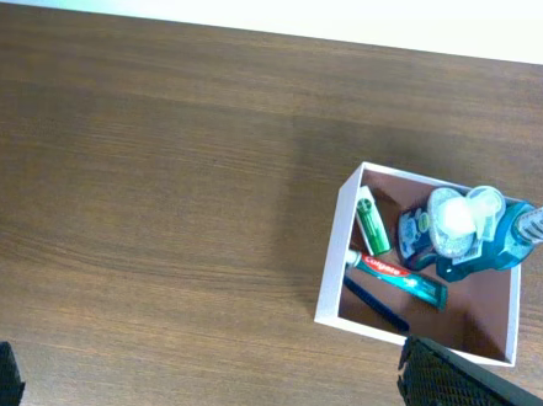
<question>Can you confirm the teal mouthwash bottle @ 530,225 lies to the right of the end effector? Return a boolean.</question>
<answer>True</answer>
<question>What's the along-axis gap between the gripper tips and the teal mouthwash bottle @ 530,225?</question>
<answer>About 26.8 centimetres along the axis.</answer>
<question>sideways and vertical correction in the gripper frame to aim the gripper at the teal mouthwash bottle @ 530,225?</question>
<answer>Move 29.9 centimetres right and 9.8 centimetres down.</answer>
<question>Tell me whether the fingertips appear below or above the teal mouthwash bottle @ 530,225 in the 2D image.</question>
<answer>In the 2D image, the fingertips are below the teal mouthwash bottle @ 530,225.</answer>
